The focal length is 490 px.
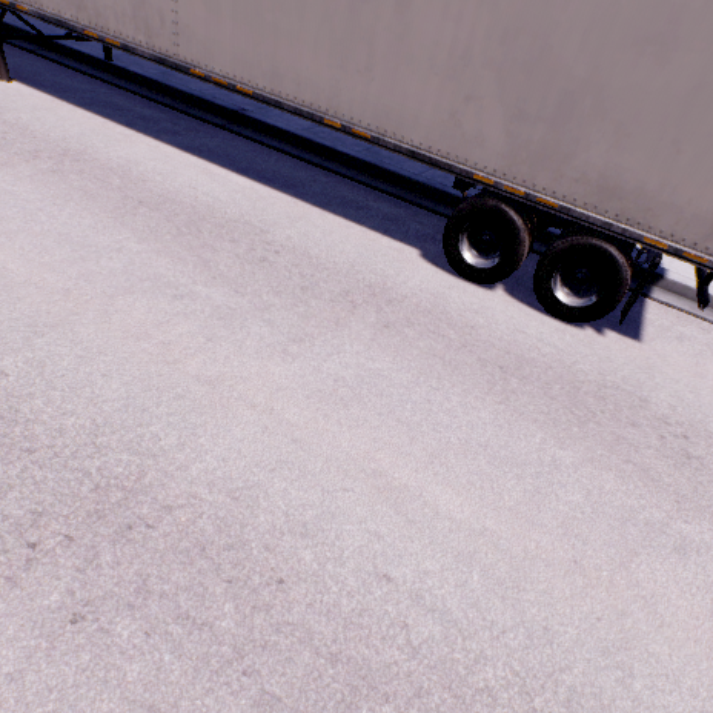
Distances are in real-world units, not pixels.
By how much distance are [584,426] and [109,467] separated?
13.3 ft

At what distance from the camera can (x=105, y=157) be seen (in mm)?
7588

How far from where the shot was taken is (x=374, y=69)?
237 inches

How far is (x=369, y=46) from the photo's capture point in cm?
593

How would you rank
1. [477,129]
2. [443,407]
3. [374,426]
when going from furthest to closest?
[477,129], [443,407], [374,426]

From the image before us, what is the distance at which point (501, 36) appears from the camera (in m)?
5.24

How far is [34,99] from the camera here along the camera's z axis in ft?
29.6

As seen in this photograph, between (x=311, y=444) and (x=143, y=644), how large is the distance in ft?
5.63

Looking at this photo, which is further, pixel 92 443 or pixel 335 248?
pixel 335 248

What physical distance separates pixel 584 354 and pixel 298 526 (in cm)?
412

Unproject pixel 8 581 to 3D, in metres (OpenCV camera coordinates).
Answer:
(-1.87, 1.22, 2.64)

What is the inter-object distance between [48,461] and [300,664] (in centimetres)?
211

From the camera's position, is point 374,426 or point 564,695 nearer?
point 564,695

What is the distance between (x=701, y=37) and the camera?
4.49m

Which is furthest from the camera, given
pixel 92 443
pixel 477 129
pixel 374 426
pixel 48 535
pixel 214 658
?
pixel 477 129

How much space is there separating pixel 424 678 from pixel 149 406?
2.72 meters

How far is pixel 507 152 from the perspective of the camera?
567cm

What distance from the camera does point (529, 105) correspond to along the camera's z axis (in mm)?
5374

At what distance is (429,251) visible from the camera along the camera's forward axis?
7186 millimetres

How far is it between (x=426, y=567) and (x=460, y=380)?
215 cm

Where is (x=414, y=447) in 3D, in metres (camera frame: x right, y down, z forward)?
(0.48, 0.77, 3.98)

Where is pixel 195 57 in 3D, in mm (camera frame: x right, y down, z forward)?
(-2146, -3983, 7109)

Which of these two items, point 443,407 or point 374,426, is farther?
point 443,407
